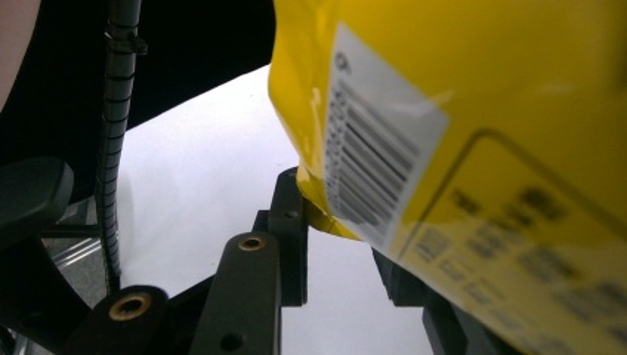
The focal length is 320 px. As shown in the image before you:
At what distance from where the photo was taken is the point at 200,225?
274mm

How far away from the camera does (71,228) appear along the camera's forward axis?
1159 millimetres

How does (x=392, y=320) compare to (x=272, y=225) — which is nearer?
(x=272, y=225)

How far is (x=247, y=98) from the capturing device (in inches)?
15.01

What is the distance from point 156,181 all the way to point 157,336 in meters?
0.30

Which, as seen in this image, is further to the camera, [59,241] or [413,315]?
[59,241]

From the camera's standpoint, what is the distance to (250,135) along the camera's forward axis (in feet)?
1.10

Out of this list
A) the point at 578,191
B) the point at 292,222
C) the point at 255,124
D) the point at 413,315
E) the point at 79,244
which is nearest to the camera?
the point at 578,191

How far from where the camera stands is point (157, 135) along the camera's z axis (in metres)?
0.38

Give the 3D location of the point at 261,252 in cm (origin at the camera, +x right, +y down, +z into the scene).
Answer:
(-1.2, 1.7, 7.4)

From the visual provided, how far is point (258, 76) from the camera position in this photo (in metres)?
0.41

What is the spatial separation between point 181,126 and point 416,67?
0.38m

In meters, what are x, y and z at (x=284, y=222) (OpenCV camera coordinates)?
(-0.008, 0.012, 0.086)

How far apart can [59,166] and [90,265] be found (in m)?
1.03

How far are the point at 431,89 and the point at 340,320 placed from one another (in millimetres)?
185

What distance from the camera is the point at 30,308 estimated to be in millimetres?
301

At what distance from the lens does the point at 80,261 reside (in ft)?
3.70
